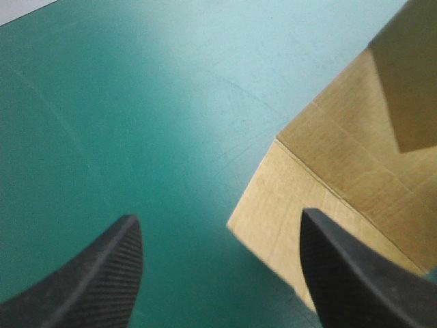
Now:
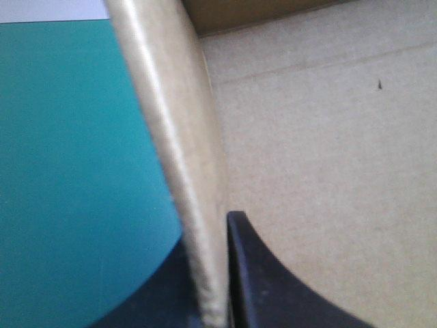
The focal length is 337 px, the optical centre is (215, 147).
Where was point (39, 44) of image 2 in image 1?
[96, 16]
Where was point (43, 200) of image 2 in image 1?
[161, 121]
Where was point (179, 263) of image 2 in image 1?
on the gripper
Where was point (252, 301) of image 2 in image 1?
on the gripper
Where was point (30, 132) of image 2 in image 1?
[127, 81]
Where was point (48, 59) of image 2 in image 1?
[109, 24]
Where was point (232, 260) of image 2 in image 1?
on the gripper
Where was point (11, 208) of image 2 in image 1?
[143, 133]
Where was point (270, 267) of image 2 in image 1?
on the gripper
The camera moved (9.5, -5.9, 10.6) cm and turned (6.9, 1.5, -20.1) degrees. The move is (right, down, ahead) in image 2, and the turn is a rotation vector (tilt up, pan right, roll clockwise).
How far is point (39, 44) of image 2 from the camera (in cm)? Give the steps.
In image 1: (96, 16)
Lens distortion: small
With the camera's turn undone = (96, 16) rotated by (-6.9, -1.5, 20.1) degrees = (135, 27)
Parallax in x = 135 - 39 = 96 px
Pixels from centre = 135 - 215 = -80 px
Depth = (focal length * move right - pixels from centre * move ahead) / parallax = (337 * 9.5 - (-80) * 10.6) / 96 = (3201.5 - (-848)) / 96 = 4049.5 / 96 = 42.2 cm
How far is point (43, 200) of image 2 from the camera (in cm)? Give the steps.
In image 1: (161, 121)
Lens distortion: small
With the camera's turn undone = (161, 121) rotated by (-6.9, -1.5, 20.1) degrees = (158, 142)
Parallax in x = 158 - 43 = 115 px
Pixels from centre = 158 - 215 = -57 px
Depth = (focal length * move right - pixels from centre * move ahead) / parallax = (337 * 9.5 - (-57) * 10.6) / 115 = (3201.5 - (-604.2)) / 115 = 3805.7 / 115 = 33.1 cm
